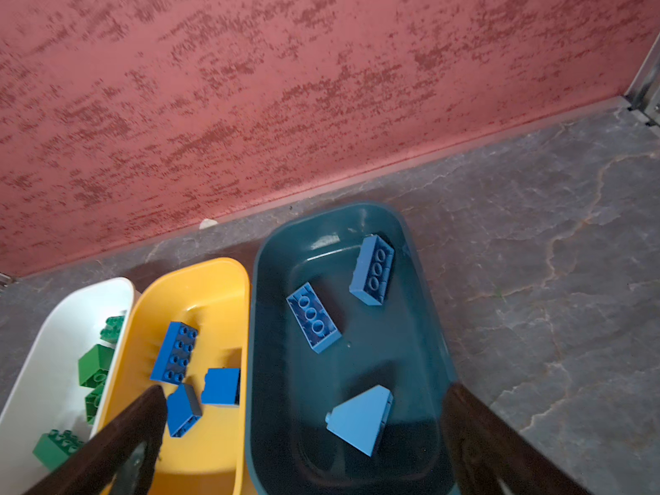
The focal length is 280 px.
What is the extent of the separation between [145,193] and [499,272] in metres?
0.499

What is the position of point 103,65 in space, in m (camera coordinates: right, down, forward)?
(-0.248, -0.187, 0.280)

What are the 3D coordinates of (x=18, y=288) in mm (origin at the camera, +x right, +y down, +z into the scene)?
(-674, 82, 542)

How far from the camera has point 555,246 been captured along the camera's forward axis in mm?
299

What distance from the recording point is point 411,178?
15.39 inches

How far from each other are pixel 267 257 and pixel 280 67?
20.0 centimetres

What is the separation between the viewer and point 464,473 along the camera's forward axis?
8.8 centimetres

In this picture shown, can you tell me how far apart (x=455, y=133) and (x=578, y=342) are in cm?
27.1

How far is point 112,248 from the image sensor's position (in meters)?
0.534

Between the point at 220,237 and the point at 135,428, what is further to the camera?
the point at 220,237

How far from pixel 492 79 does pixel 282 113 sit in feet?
0.828

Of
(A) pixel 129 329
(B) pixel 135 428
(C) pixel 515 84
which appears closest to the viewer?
(B) pixel 135 428

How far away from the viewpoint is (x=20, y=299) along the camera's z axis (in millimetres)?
519

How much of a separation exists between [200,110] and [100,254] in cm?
40.8

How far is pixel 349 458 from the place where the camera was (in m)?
0.250

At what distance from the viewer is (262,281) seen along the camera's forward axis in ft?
0.998

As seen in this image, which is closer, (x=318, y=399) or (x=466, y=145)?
(x=318, y=399)

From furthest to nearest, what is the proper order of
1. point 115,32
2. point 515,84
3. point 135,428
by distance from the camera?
point 515,84
point 115,32
point 135,428

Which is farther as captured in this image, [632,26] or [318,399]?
[632,26]

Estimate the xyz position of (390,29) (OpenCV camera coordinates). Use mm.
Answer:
(61, -211, 294)

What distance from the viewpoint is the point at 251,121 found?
35.4 centimetres

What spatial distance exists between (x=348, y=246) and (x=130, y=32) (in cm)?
31.3

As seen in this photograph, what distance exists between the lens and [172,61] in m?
0.287
